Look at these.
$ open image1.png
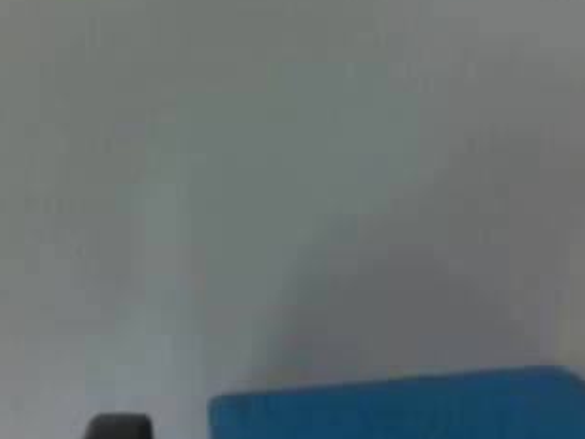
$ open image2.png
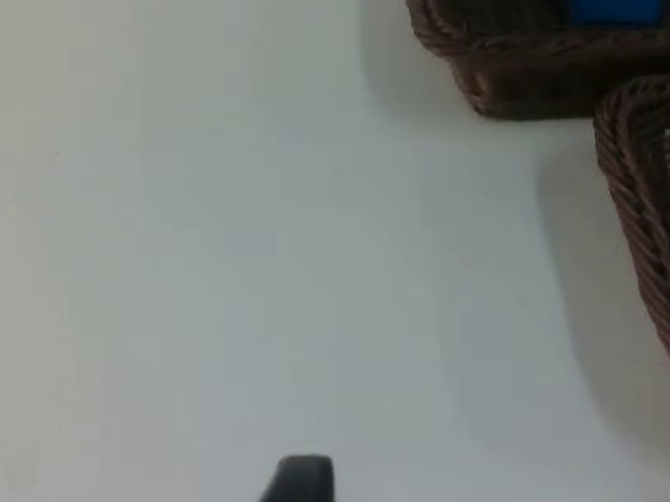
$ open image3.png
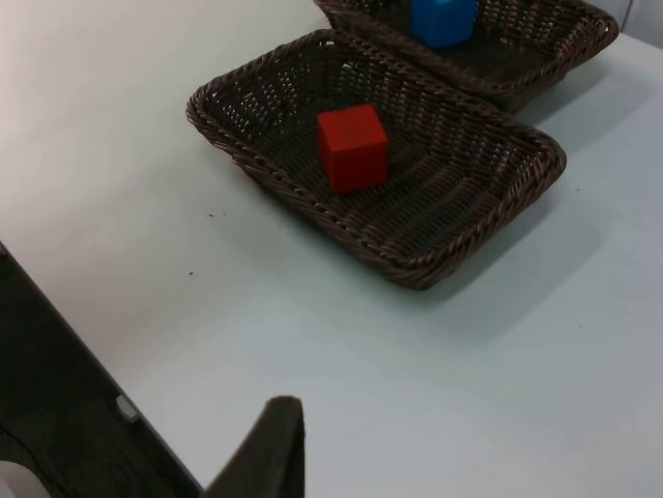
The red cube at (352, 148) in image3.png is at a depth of 51.0 centimetres.
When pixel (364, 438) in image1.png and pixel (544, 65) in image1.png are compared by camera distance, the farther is pixel (544, 65) in image1.png.
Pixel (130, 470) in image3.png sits 120.2 centimetres from the camera.
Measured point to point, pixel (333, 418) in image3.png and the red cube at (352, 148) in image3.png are 21.7 centimetres apart.
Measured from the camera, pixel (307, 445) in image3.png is 40.9 centimetres away.
